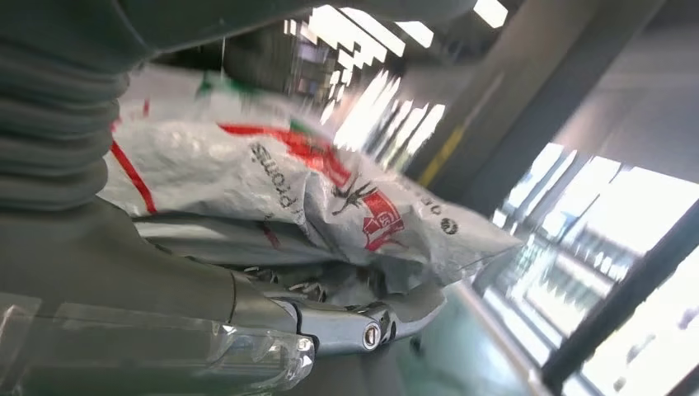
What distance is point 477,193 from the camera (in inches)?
10.98

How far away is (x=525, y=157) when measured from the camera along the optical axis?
10.69 inches
